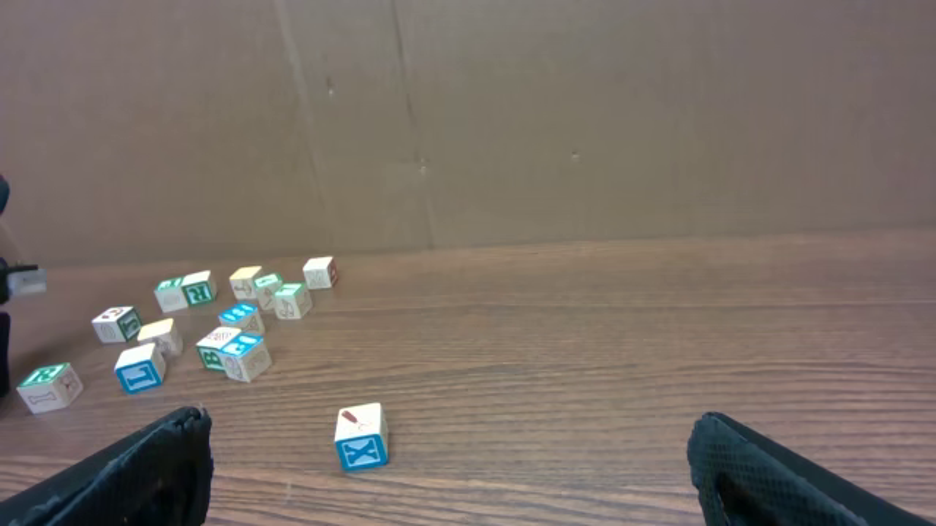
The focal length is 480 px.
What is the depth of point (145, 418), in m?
0.403
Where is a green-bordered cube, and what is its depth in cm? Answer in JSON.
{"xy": [119, 323], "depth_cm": 51.5}
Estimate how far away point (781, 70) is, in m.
0.500
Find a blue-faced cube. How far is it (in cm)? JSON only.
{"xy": [141, 364], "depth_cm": 43.1}
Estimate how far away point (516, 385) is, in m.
0.381
